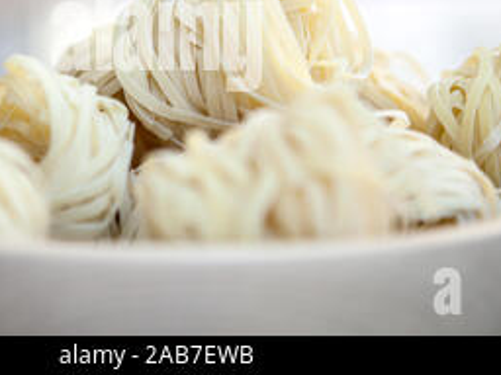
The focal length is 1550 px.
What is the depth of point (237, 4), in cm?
49.2
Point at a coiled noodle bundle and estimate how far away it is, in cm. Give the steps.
Position in the image: (271, 178)
Edge pixels: (136, 200), (376, 163)
Size in pixels = sqrt((376 - 136)**2 + (200 - 163)**2) = 243 px
True size ~ 6.3 cm
Distance from the camera = focal length * true size / size in pixels = 1550 * 6.3 / 243 = 40.2 cm
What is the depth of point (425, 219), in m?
0.436
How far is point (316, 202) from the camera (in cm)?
39.8
